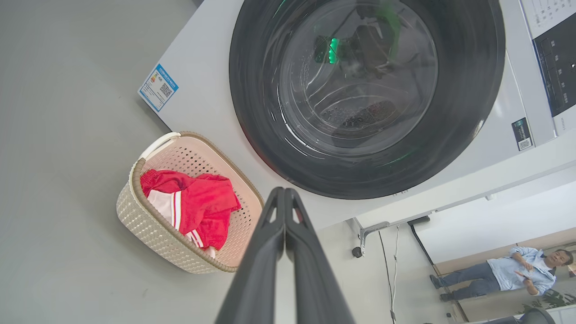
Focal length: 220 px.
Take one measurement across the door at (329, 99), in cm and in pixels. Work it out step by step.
Physical size: about 48.5 cm
Opposite edges: (232, 99), (495, 99)
Apparent size = 495 - 232 = 263 px
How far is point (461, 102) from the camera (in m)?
0.381
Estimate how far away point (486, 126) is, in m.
0.410
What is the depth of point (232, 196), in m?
0.517
